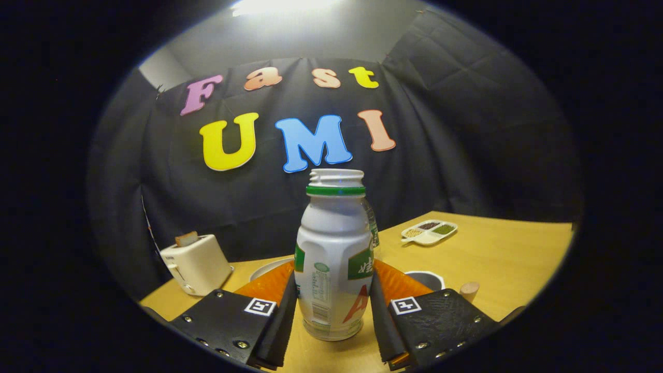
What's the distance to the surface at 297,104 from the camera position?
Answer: It's 74.9 centimetres away.
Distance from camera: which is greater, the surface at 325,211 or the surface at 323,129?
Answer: The surface at 323,129 is the more distant one.
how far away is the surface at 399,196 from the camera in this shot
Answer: 84.2 centimetres from the camera.
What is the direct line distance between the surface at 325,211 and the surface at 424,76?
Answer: Estimated: 117.7 centimetres.
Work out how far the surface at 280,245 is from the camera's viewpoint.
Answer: It's about 68.0 centimetres away.
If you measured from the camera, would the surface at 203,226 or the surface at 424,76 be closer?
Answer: The surface at 203,226.
